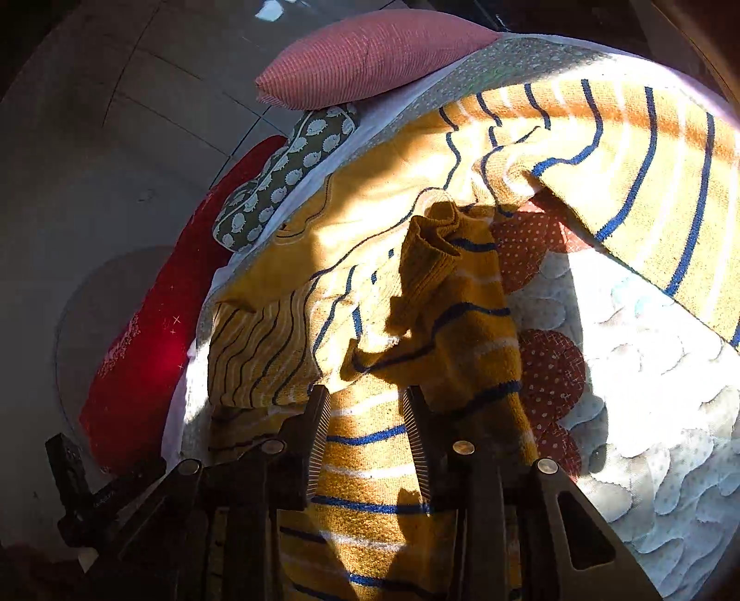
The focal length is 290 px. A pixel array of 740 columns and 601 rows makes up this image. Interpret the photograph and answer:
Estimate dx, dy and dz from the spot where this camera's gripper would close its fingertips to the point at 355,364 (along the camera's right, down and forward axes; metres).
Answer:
(-0.007, -0.008, 0.047)

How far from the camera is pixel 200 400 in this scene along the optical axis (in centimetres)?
43.9

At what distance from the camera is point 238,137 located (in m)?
1.622

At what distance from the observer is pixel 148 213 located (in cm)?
147.6

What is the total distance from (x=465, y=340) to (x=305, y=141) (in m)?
0.511

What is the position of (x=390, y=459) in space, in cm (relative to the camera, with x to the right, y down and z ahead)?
(1.3, 7.1, 13.2)

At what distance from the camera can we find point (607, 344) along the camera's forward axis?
0.084 m

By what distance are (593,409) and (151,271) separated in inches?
77.57

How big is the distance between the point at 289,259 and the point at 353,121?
0.342 m

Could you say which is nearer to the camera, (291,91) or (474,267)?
(474,267)

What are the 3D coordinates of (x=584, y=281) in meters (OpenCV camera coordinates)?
(0.099, -0.017, 0.100)

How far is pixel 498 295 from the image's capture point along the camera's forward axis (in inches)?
4.87

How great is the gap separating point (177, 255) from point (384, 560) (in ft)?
2.748

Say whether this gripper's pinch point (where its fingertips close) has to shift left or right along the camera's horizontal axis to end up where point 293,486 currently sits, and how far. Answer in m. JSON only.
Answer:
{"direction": "left", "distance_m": 0.020}

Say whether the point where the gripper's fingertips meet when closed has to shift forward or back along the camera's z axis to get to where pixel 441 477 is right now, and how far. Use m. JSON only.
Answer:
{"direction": "back", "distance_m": 0.063}

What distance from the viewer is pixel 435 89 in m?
0.294

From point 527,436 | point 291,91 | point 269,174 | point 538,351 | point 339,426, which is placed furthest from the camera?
point 269,174

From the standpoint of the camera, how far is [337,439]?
162mm

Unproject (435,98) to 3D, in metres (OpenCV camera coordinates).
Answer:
(0.092, -0.285, 0.280)

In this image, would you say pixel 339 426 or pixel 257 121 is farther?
pixel 257 121

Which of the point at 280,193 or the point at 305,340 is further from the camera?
the point at 280,193

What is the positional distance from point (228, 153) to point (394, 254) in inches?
87.14

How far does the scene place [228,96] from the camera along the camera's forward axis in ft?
4.337

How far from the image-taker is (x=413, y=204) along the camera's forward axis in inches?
7.95

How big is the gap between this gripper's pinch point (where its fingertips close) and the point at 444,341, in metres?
0.044

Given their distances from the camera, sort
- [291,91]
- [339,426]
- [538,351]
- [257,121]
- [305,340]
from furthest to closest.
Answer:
[257,121] → [291,91] → [305,340] → [339,426] → [538,351]

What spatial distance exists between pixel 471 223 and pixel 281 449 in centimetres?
13.7
